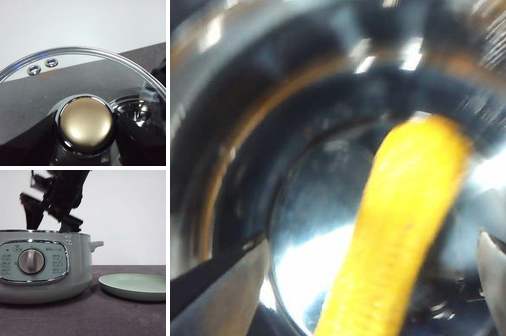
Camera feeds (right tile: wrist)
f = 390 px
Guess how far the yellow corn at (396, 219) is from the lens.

156 millimetres.

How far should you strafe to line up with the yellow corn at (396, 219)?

Right by 10 millimetres.

